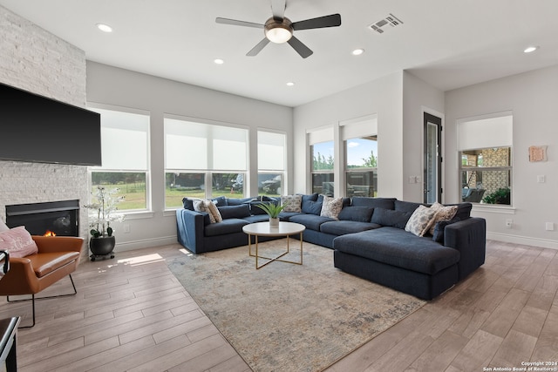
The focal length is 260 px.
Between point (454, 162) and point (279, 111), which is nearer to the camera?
point (454, 162)

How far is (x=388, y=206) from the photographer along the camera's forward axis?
4.27 m

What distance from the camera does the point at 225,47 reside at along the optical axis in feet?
11.9

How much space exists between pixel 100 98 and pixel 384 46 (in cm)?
438

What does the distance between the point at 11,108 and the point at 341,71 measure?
441 cm

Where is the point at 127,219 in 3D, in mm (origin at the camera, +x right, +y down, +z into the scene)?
(-2562, 561, 4332)

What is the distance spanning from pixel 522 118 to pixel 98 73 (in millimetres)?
7180

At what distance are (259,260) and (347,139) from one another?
10.9 feet

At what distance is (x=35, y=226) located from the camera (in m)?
3.28

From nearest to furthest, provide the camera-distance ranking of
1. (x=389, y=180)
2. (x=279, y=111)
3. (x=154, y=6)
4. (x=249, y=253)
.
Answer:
(x=154, y=6)
(x=249, y=253)
(x=389, y=180)
(x=279, y=111)

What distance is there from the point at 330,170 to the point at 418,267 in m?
3.73

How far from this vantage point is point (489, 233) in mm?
4902

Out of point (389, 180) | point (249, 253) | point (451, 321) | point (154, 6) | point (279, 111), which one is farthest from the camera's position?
point (279, 111)

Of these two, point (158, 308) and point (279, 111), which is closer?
point (158, 308)

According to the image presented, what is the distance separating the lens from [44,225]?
134 inches

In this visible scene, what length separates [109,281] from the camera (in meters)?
3.02

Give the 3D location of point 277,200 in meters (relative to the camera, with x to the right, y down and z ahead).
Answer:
(-0.03, 0.34, 5.95)

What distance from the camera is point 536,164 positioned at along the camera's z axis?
4359mm

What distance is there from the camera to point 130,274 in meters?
3.23

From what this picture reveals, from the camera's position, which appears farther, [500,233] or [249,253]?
[500,233]

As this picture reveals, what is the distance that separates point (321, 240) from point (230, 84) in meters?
3.42

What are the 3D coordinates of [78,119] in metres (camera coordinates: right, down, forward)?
(-2.71, -0.90, 3.46)

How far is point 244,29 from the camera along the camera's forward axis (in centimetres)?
316
